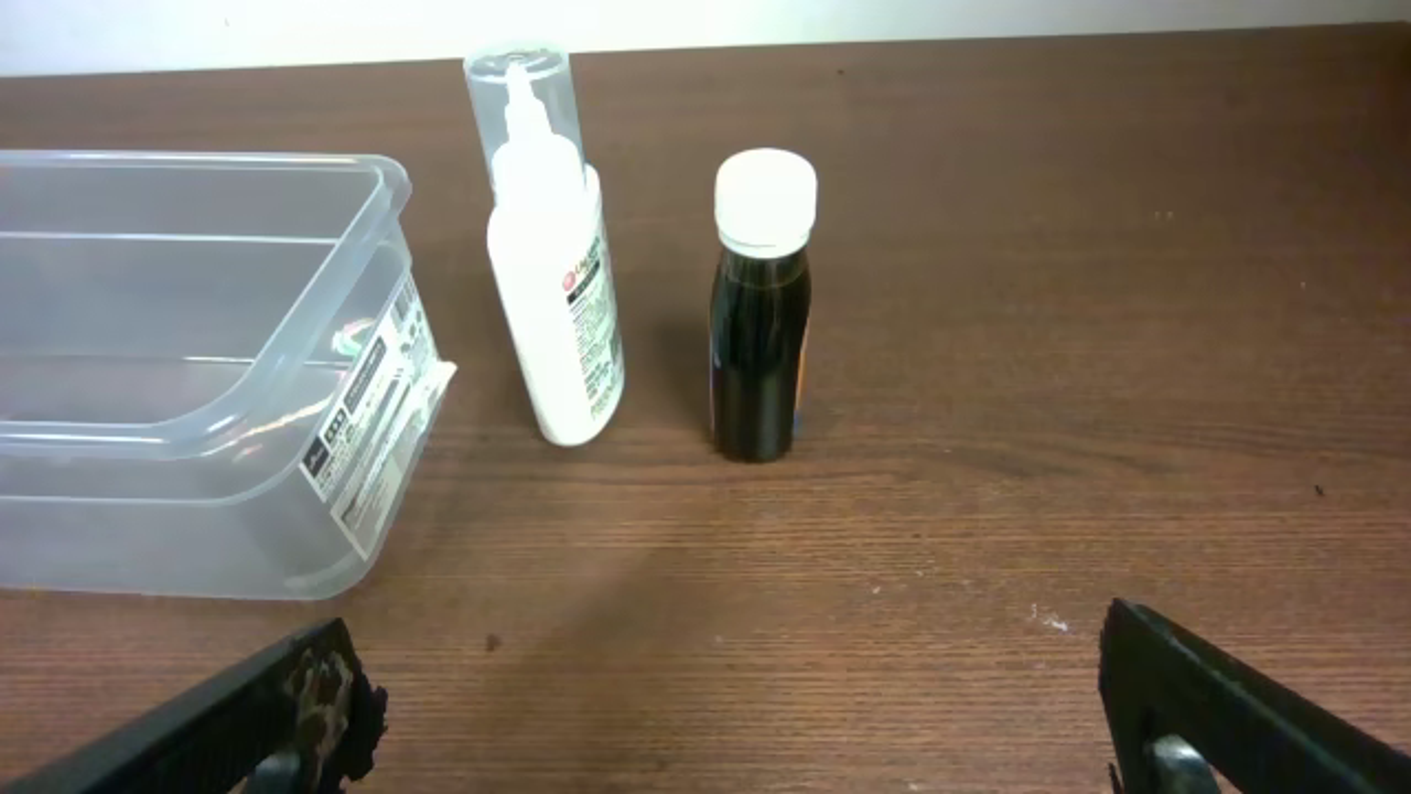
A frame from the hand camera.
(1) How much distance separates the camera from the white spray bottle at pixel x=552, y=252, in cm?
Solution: 22.1cm
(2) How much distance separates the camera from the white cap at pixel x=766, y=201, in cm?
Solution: 20.9cm
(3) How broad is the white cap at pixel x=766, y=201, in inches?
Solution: 1.2in
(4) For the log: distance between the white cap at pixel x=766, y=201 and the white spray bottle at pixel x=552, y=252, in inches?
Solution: 2.6in
